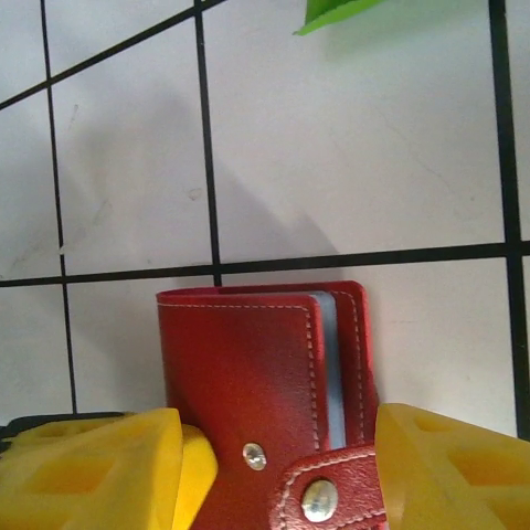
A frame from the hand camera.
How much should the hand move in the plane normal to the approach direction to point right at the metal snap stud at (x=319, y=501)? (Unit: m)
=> Go 0.012 meters to the right and 0.035 meters down.
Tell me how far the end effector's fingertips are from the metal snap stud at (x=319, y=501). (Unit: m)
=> Estimated at 0.038 meters.
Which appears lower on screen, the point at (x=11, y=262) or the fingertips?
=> In the image, the fingertips appear lower than the point at (x=11, y=262).
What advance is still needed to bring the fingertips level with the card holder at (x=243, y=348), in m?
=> 0.043 meters ahead.
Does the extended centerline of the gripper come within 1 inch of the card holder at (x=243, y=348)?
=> yes
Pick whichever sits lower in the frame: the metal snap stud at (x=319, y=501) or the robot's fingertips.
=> In the frame, the metal snap stud at (x=319, y=501) appears lower than the robot's fingertips.
